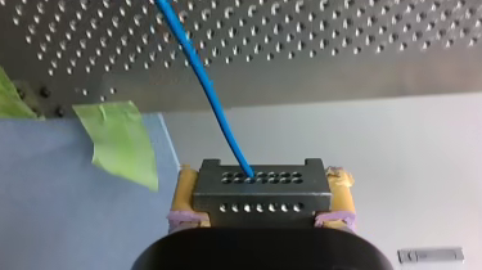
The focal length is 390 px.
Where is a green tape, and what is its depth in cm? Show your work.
Pixel: (124, 156)
Opposite edges: (93, 156), (148, 136)
Apparent span = √((148 − 93)² + (156 − 136)²) = 59 px
Actual span ≈ 7.2 cm
Distance from the camera = focal length × actual span ÷ apparent span = 390 × 7.2 ÷ 59 = 47.6 cm
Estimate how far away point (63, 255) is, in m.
0.653
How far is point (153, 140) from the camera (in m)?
0.468
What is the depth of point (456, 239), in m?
0.650
